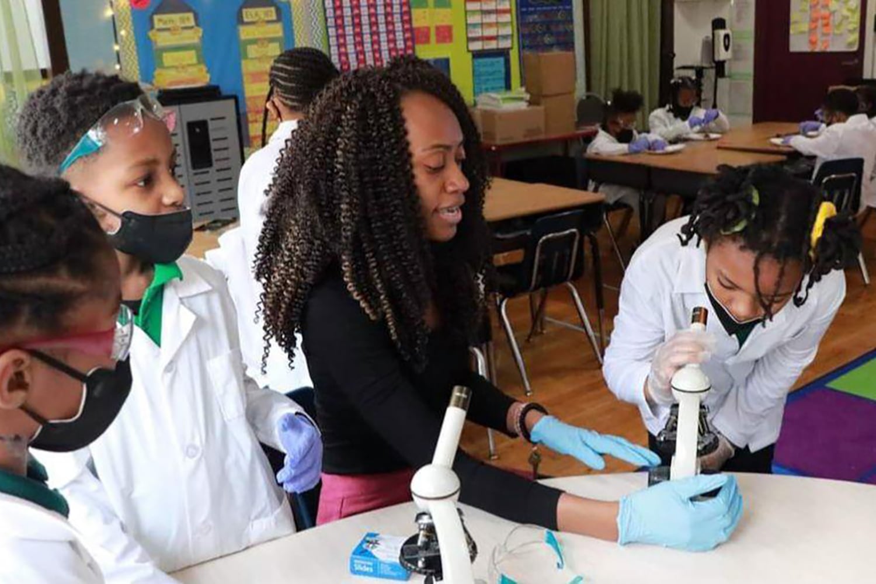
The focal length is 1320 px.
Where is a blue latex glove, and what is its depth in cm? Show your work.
Position in the image: (588, 444)
Opposite edges: (532, 430), (659, 462)
Size in pixels = sqrt((659 - 532)^2 + (462 - 430)^2) = 131 px
Actual size: about 20.4 cm
Depth = focal length * actual size / size in pixels = 1320 * 20.4 / 131 = 205.6 cm
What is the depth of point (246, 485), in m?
2.095
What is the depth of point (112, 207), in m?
2.035
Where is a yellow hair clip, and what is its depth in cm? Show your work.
Position in the image: (819, 225)
Opposite edges: (809, 256), (828, 201)
Size in pixels = sqrt((828 - 809)^2 + (256 - 201)^2) = 58 px
Actual size: about 9.3 cm
Depth = focal length * actual size / size in pixels = 1320 * 9.3 / 58 = 211.7 cm
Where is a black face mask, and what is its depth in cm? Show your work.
Position in the image: (90, 409)
Opposite edges: (40, 449), (129, 363)
Size in pixels = sqrt((129 - 40)^2 + (449 - 363)^2) = 124 px
Actual size: about 14.9 cm
Depth = focal length * actual size / size in pixels = 1320 * 14.9 / 124 = 158.6 cm
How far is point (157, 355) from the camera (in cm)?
204.9
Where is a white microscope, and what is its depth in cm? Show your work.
Position in the image: (687, 419)
Opposite edges: (674, 480), (704, 308)
Size in pixels = sqrt((704 - 674)^2 + (480 - 308)^2) = 175 px
Actual size: about 25.4 cm
Depth = focal length * actual size / size in pixels = 1320 * 25.4 / 175 = 191.6 cm
